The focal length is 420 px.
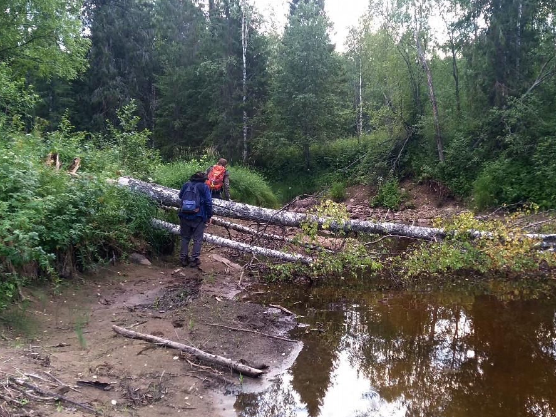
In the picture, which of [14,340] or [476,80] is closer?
[14,340]

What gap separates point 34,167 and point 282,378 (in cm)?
451

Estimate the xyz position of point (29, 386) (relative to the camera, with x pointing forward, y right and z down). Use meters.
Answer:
(3.53, -2.01, 1.44)

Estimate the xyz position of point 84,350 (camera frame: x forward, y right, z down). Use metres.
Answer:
(4.65, -2.07, 1.52)

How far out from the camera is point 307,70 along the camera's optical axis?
920 inches

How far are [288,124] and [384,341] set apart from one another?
19886mm

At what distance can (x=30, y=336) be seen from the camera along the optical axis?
4.69 meters

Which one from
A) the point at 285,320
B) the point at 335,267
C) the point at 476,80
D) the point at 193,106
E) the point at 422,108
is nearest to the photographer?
the point at 285,320

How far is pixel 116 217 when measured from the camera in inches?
289

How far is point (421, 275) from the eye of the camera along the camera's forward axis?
8.35 metres

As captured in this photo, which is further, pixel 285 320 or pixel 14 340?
pixel 285 320

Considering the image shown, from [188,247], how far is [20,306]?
3.35m

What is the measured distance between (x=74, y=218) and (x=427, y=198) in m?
16.6

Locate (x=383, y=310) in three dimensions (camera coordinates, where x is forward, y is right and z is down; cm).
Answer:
(660, 168, 162)

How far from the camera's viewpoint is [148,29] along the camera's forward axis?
1126 inches

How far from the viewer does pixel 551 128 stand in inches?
610

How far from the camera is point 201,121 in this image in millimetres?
26814

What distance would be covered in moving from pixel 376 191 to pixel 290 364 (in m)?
17.2

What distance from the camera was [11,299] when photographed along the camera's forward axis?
5.16 m

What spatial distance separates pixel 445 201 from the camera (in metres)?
18.4

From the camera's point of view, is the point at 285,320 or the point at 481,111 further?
the point at 481,111

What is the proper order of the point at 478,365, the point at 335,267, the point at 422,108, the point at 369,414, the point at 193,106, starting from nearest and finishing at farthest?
the point at 369,414, the point at 478,365, the point at 335,267, the point at 422,108, the point at 193,106

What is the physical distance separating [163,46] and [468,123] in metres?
22.0
